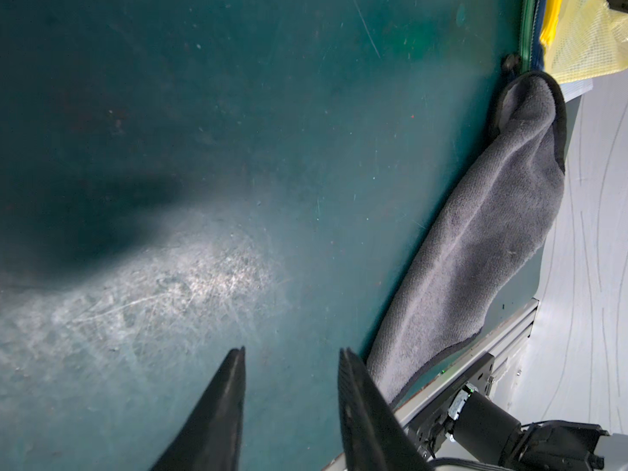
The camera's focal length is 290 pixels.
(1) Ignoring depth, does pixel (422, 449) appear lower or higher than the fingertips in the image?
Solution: lower
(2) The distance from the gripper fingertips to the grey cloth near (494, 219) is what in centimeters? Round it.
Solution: 26 cm
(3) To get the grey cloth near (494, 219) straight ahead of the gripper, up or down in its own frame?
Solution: down
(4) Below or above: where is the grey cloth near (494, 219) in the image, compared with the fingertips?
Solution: above
